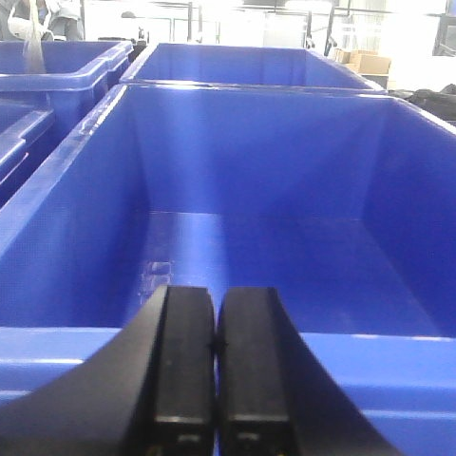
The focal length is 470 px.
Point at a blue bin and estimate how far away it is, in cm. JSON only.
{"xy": [198, 64], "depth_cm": 99.5}
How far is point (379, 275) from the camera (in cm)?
51.2
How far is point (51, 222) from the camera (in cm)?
27.7
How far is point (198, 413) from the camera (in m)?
0.076
